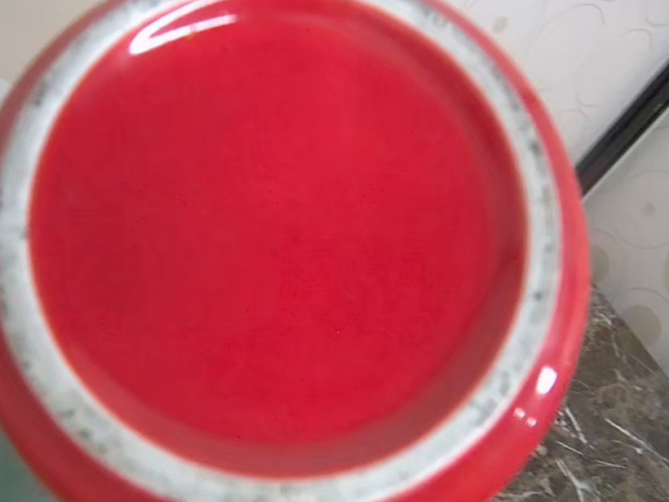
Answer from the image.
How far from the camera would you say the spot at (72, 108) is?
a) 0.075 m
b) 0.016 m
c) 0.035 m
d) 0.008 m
a) 0.075 m

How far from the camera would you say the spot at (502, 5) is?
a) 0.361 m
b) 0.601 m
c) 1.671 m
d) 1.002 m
b) 0.601 m

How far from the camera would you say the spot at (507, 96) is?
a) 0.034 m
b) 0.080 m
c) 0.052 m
b) 0.080 m

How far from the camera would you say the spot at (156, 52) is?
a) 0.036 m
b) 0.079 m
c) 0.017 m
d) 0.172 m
b) 0.079 m

